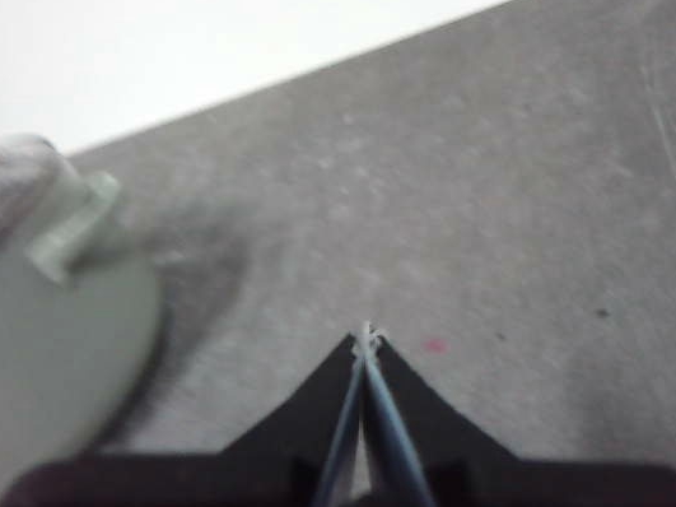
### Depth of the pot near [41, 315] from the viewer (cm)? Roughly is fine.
32 cm.

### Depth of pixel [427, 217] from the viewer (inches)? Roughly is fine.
Looks like 16 in.

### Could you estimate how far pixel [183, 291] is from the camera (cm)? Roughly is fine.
That's 47 cm.

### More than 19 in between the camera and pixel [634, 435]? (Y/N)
N

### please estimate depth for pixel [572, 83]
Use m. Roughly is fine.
Maybe 0.48 m.

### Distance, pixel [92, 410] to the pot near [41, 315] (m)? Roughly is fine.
Straight line: 0.06 m.

